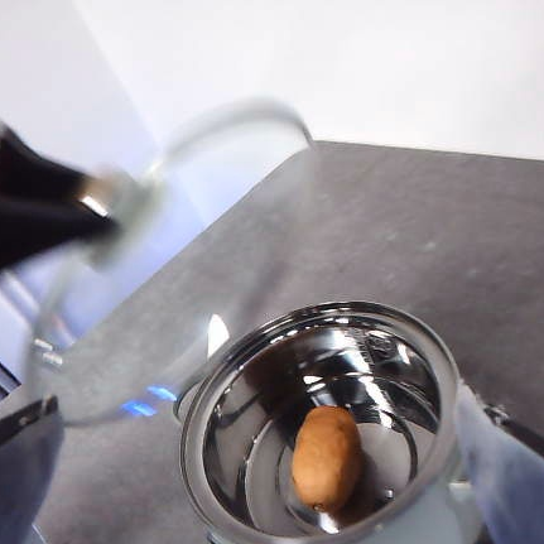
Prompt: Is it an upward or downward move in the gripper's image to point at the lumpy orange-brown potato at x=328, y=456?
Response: down

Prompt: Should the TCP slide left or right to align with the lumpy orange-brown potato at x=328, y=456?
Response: right

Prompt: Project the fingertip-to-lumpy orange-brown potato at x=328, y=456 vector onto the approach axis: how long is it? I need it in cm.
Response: 26.3

